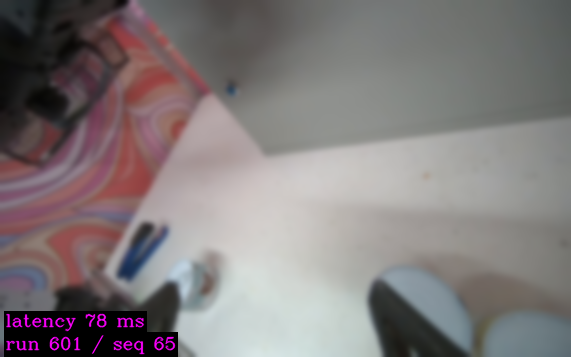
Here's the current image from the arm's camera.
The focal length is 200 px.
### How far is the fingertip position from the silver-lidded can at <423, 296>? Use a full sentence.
Distance from the claw tips to the silver-lidded can at <423, 296> is estimated at 0.168 metres.

